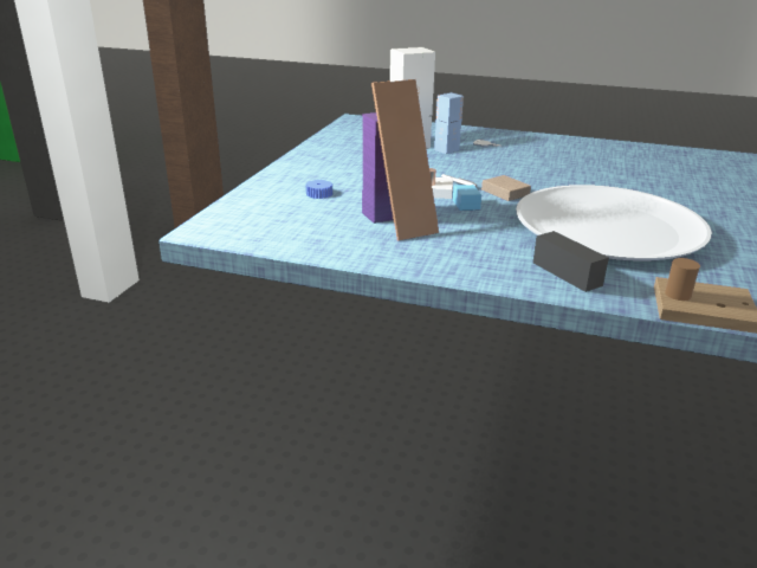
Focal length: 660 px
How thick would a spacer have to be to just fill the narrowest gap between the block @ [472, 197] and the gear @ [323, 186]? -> 16.3cm
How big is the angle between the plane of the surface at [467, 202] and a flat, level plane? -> 90 deg
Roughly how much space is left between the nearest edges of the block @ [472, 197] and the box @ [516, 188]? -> 3.7cm
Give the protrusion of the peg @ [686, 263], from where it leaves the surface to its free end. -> 3.4cm
